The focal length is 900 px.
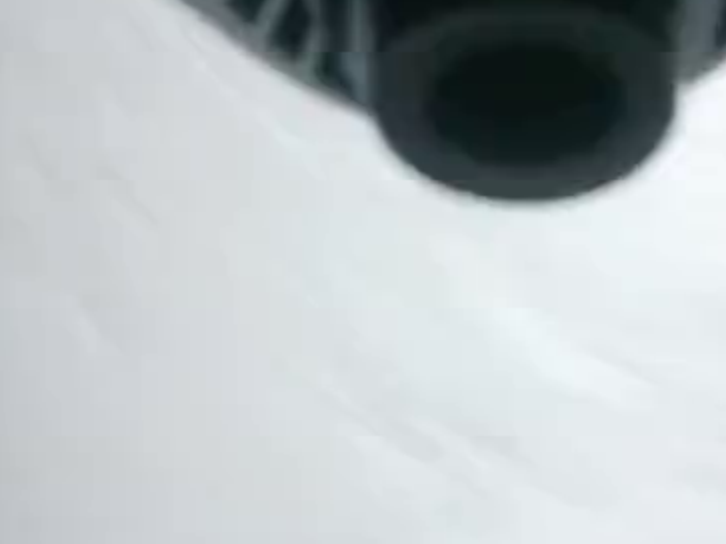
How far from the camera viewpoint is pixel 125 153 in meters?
0.20

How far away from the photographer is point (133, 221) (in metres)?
0.21

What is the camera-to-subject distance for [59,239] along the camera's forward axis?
0.21m

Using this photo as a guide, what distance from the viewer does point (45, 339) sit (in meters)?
0.22

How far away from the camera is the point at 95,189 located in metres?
0.20

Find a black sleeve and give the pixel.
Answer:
(523, 97)

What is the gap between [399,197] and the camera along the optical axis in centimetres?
19.0

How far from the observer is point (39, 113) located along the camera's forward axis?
0.20 metres
